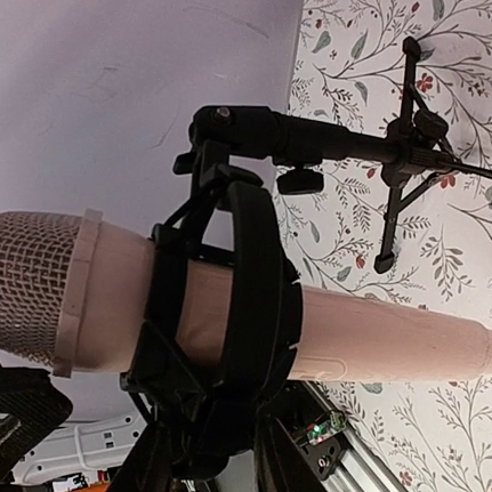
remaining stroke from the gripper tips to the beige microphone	2 centimetres
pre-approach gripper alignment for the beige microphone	left: 4 centimetres, up: 3 centimetres
